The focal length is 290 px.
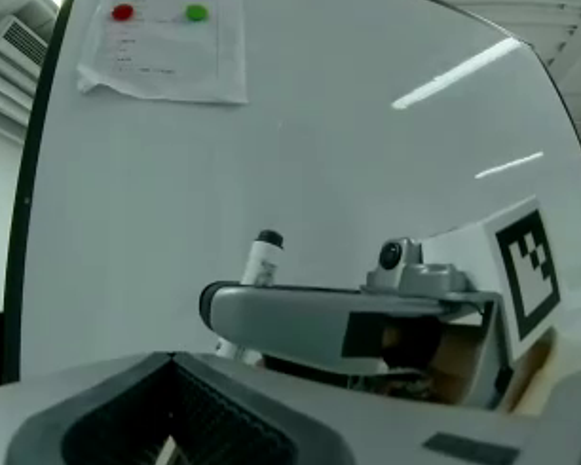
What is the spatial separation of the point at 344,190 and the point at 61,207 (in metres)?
0.297

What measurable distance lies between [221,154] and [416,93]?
30.7 cm

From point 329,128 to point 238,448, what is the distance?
32.8 cm

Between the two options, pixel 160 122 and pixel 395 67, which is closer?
pixel 160 122

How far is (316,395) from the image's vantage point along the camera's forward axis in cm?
8.7

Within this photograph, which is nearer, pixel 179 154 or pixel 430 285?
pixel 430 285

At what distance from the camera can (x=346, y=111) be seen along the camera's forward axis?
35.5 centimetres

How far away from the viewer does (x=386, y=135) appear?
36.6cm

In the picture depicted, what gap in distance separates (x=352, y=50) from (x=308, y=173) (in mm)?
220

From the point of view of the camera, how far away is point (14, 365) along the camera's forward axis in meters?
0.165

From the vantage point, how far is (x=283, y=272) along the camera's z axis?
283 mm

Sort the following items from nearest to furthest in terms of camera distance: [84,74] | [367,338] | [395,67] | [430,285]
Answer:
[367,338] < [430,285] < [84,74] < [395,67]

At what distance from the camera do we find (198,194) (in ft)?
0.878

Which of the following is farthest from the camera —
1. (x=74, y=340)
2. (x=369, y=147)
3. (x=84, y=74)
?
(x=369, y=147)

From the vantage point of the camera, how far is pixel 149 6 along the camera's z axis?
11.86 inches

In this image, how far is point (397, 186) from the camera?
0.353 m

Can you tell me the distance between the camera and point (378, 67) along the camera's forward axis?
15.61 inches

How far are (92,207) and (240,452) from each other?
248 mm

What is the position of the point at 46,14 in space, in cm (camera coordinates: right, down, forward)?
(-139.1, -144.4, 106.9)

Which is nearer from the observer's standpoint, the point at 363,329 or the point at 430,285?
the point at 363,329

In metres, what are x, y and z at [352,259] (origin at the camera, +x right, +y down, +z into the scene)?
(0.063, 0.027, 0.312)

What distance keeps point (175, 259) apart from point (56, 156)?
0.170 m

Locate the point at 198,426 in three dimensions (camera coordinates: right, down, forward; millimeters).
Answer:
(-26, 68, 86)
